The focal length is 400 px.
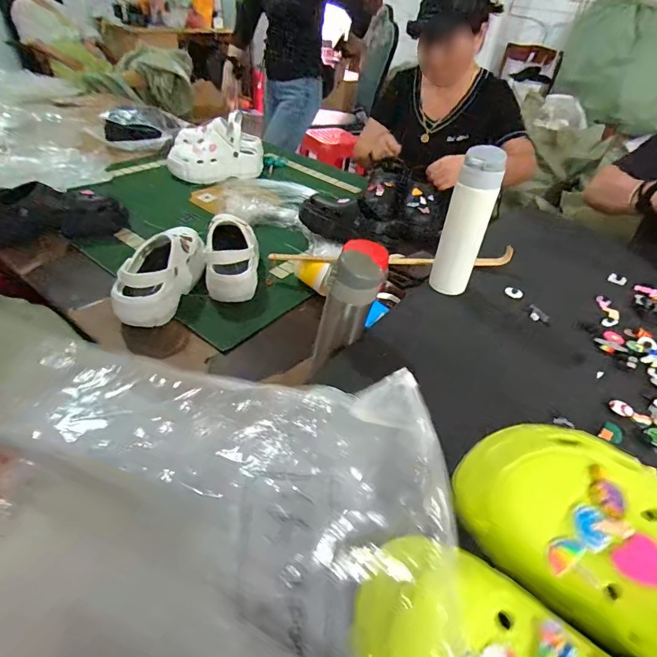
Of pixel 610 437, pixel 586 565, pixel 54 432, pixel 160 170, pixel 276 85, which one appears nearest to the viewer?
pixel 586 565

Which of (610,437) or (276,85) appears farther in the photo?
(276,85)

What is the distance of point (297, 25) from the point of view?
166.0 centimetres

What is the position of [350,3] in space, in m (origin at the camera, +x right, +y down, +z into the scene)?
(0.094, -1.369, 1.681)

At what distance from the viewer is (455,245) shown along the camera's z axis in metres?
0.642

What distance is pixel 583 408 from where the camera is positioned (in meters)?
0.520

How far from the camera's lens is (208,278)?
2.419ft

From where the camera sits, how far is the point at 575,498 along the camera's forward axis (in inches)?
9.93

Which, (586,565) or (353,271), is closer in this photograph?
(586,565)

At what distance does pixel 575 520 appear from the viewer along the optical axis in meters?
0.247

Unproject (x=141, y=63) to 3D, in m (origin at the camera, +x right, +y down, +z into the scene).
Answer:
(-0.857, -1.212, 1.826)

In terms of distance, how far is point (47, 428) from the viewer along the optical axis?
28.3cm

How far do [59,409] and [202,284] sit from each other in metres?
0.507

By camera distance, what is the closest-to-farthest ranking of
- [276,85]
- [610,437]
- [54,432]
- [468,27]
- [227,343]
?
[54,432] < [610,437] < [227,343] < [468,27] < [276,85]

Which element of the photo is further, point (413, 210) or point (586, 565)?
point (413, 210)

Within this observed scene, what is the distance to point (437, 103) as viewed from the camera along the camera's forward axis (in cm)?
120.9

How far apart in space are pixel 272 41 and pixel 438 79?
880mm

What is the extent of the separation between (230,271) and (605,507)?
633mm

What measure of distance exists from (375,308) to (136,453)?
43.8 centimetres

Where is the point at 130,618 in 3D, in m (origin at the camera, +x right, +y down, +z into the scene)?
(-0.118, 0.174, 0.239)

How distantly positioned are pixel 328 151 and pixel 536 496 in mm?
2387

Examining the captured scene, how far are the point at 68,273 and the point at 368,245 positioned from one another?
62.2 cm

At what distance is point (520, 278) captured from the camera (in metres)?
0.749
